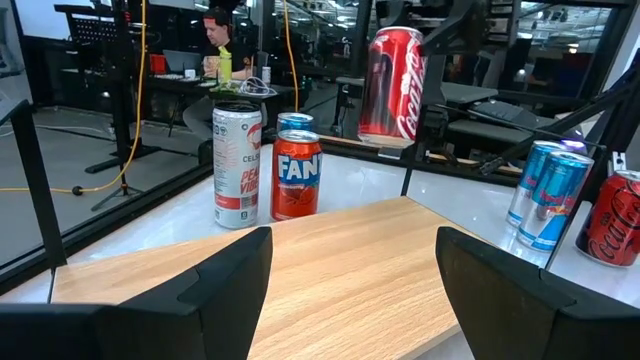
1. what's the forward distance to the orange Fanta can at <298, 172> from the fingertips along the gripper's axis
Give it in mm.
292
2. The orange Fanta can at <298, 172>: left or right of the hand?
left
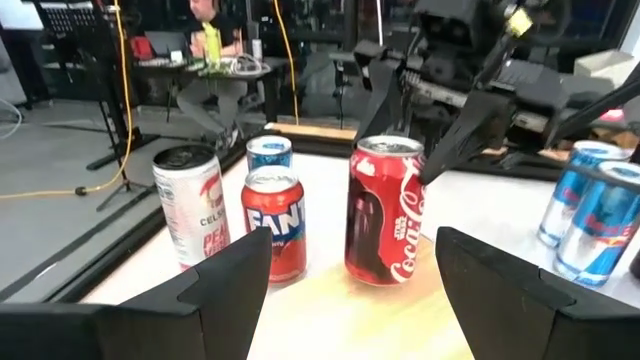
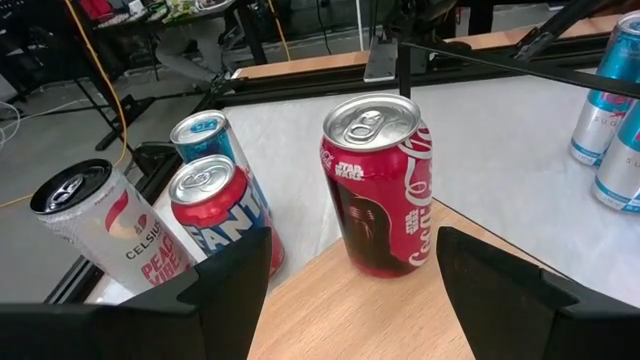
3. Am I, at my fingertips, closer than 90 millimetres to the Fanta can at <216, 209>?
no
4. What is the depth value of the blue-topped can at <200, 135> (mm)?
280
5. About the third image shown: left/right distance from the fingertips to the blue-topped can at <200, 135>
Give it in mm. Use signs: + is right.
-117
